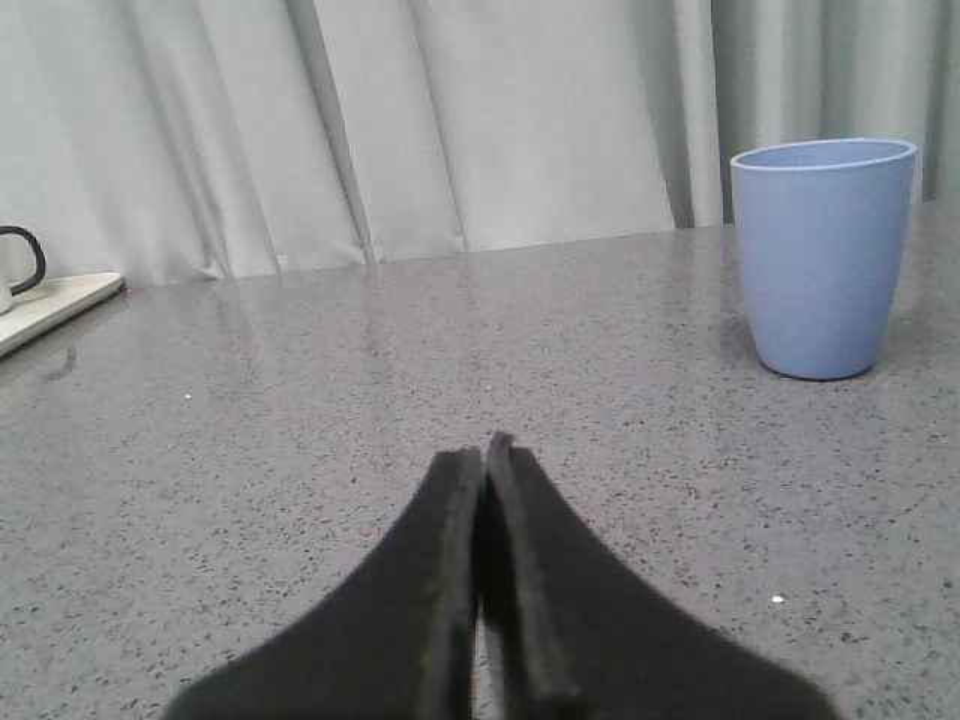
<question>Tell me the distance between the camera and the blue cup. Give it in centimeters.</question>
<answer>Around 31.8 centimeters</answer>
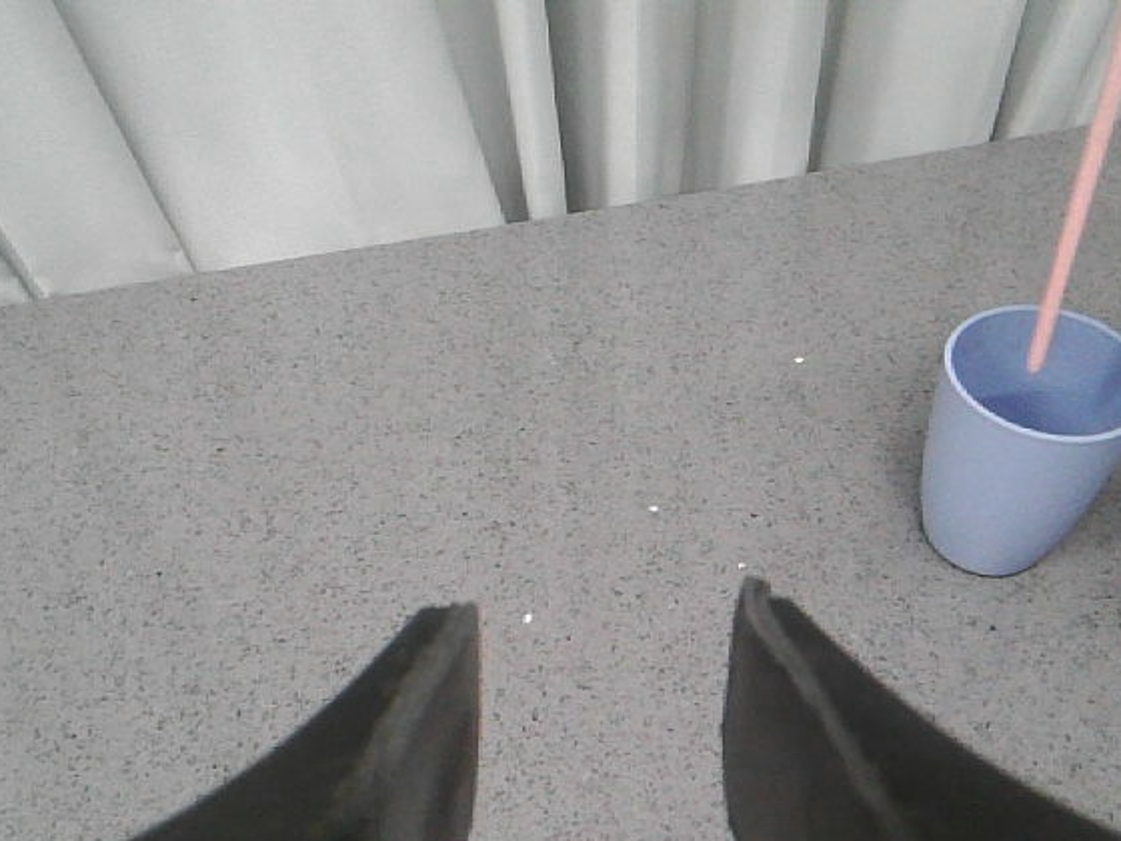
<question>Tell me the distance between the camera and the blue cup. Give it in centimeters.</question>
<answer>Around 36.9 centimeters</answer>
